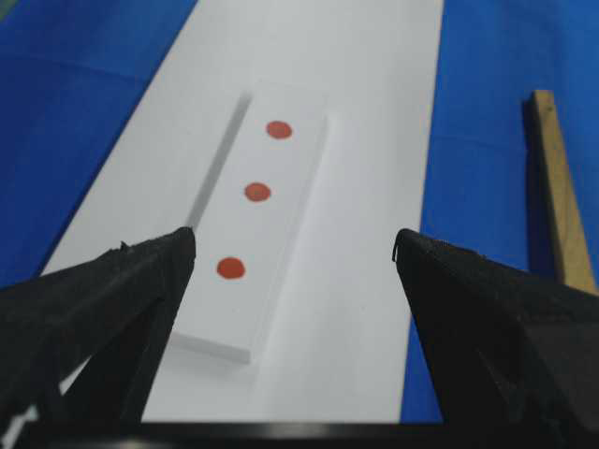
Depth comparison between the handle at (557, 187) and the spot at (36, 375): which is farther?
1) the handle at (557, 187) 2) the spot at (36, 375)
Answer: 1
How far away from the viewer does the spot at (270, 103) sit?
1) 25.0 centimetres 2) 43.4 centimetres
Answer: 2
If I'm looking through this camera, how far away is the spot at (343, 162)?
1) 94.1 centimetres 2) 42.8 centimetres 3) 19.5 centimetres 4) 206.5 centimetres
Answer: 2
